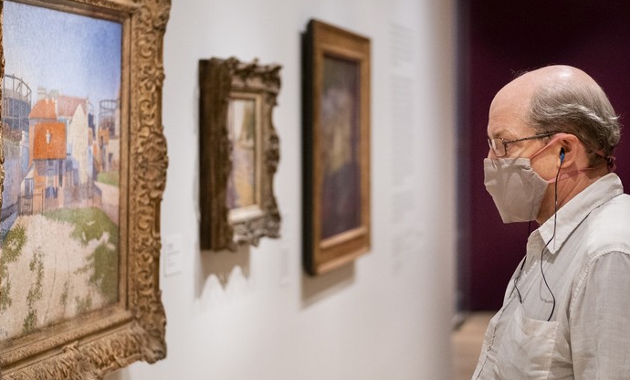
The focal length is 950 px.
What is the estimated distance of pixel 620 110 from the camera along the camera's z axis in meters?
3.71

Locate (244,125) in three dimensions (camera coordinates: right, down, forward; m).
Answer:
(-0.27, -0.25, 3.70)

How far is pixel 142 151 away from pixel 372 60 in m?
2.70

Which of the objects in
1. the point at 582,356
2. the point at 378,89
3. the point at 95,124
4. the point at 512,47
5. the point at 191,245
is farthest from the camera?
the point at 378,89

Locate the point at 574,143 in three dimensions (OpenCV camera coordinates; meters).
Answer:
(0.63, -0.11, 2.31)

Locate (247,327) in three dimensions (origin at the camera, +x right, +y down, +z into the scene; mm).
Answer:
(-269, 551, 3831)

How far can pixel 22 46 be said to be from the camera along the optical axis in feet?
7.76

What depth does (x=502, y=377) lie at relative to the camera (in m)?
2.31

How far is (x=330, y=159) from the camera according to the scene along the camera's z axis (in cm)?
462

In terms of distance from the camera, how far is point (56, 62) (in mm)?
2510

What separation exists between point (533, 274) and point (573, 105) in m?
0.43

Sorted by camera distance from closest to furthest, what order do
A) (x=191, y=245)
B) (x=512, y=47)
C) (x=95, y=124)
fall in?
(x=95, y=124) < (x=191, y=245) < (x=512, y=47)

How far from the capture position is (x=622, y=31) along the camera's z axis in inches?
152

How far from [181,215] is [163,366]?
0.52 meters

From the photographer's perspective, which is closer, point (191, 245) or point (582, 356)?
point (582, 356)

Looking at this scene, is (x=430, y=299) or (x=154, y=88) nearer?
(x=154, y=88)

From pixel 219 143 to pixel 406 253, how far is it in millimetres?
2905

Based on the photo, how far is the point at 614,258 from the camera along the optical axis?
207 centimetres

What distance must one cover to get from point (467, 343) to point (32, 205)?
4.64 m

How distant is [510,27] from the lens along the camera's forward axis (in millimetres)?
4076

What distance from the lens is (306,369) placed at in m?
4.44

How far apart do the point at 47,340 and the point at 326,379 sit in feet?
7.77
